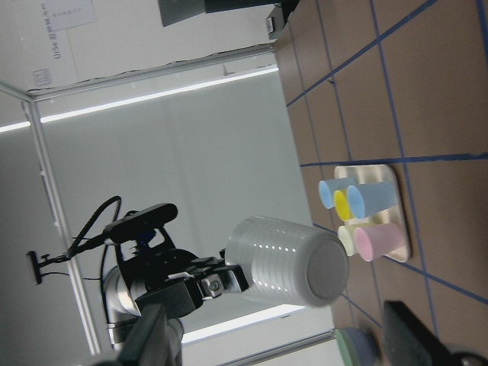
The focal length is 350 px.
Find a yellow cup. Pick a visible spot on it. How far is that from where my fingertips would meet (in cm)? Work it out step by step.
Where the fingertips would meet: pixel (271, 310), depth ~ 16.0 cm
Yellow cup: pixel (343, 210), depth ~ 85.2 cm
Ahead = object depth - fingertip depth = 85.2 - 16.0 = 69.2 cm
Right of the fingertips ~ 22.3 cm
Down from the fingertips ~ 0.7 cm
Distance = sqrt(ahead**2 + right**2 + down**2) = sqrt(69.2**2 + 22.3**2 + 0.7**2) = 72.7 cm
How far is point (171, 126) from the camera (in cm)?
214.3
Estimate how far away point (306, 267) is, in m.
0.323
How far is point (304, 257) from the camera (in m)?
0.323
